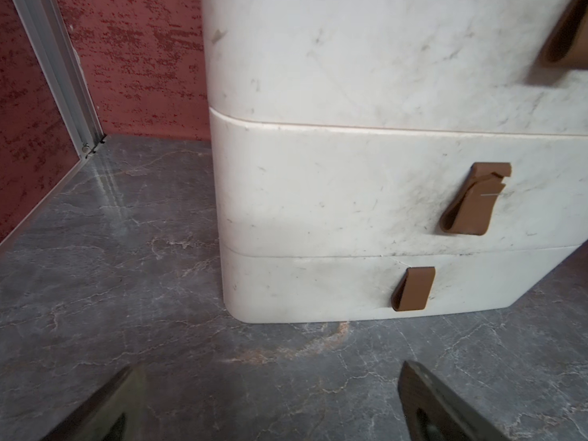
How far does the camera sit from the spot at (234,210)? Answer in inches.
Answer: ~5.5in
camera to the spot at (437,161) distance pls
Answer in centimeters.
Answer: ~13.3cm
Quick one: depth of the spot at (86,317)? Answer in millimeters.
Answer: ~191mm
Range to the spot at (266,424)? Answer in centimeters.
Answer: ~16.4cm
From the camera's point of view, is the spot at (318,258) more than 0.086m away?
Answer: yes
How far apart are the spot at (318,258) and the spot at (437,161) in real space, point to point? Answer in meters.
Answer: ~0.078m
